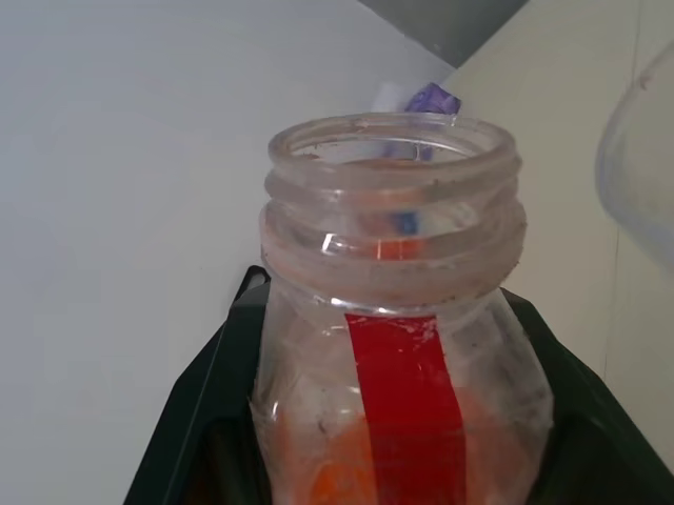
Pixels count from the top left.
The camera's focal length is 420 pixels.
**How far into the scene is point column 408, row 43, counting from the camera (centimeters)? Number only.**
84.4

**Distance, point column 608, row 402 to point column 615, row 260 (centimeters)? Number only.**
25.7

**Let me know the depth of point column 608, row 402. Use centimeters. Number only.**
6.6

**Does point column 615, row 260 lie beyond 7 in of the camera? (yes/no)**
yes

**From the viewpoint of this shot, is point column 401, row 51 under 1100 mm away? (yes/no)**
yes

